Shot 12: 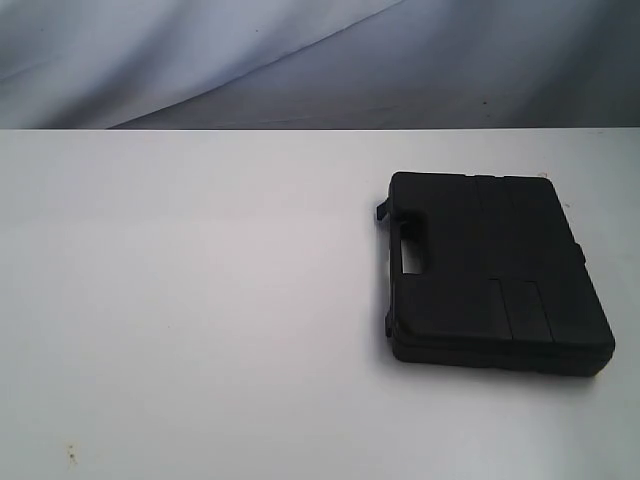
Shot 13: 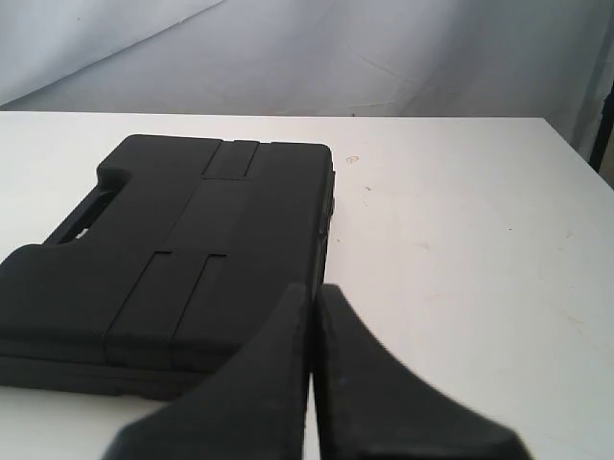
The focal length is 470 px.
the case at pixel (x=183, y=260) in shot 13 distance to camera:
33.0 cm
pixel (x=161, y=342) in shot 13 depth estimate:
27.3 cm
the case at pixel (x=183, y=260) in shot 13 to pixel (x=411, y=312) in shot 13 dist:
18.1 cm
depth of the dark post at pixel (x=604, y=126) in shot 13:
97.3 cm
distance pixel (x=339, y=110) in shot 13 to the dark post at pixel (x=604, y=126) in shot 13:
54.2 cm
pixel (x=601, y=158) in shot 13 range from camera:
101.6 cm
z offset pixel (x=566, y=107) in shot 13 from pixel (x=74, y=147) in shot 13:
41.5 cm
